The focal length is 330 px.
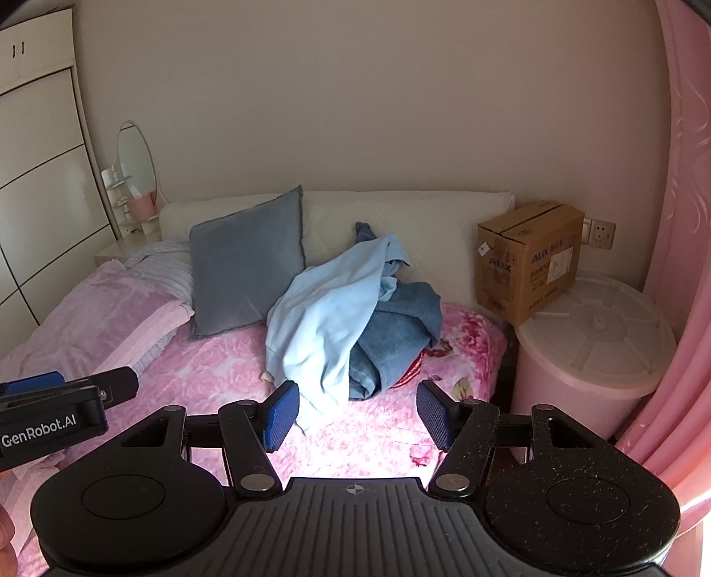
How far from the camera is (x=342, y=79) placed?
891 millimetres

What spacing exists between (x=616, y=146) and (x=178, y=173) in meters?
1.841

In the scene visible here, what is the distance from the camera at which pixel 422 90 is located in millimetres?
822

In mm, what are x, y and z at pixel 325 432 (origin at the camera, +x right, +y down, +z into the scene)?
(-60, 255, 648)

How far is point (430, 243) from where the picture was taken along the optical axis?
873mm

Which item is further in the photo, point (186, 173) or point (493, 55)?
point (186, 173)

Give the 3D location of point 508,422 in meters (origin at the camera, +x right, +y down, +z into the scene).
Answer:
(0.044, 0.033, 0.085)

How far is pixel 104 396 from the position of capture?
0.448ft

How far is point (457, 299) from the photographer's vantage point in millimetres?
901

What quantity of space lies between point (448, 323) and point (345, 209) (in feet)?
1.499

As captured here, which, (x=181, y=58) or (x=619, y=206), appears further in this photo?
(x=181, y=58)

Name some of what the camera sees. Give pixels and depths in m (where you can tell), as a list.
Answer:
- light blue garment [325,311]: 0.741 m
- pink curtain [680,266]
- cardboard box [529,262]: 0.672 m
- white-lidded pink bin [596,337]: 0.687 m

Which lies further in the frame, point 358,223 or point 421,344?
point 358,223

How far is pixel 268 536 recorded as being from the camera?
43 mm

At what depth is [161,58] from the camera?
3.468 ft

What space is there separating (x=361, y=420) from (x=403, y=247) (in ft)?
1.599

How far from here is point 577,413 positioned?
64.1cm

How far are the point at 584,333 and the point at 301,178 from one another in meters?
1.072
